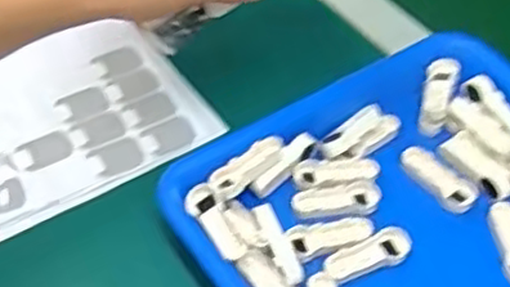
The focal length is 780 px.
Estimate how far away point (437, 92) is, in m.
0.507
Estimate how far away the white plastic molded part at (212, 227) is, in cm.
44.0
